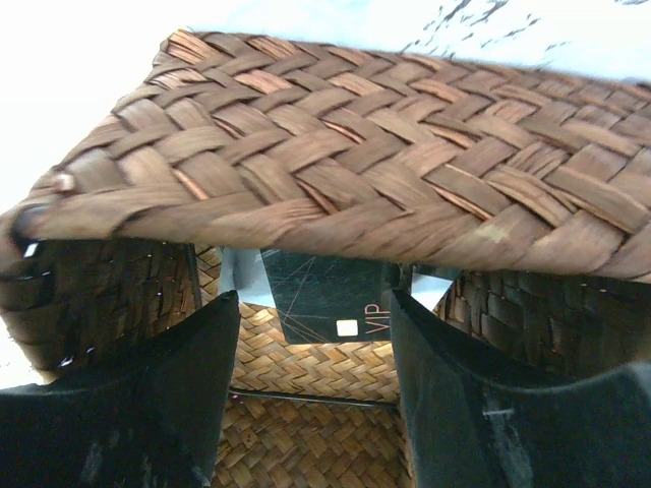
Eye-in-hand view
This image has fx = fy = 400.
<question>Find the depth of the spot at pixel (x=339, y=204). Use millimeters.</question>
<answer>61 mm</answer>
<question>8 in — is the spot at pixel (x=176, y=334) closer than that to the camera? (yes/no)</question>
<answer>yes</answer>
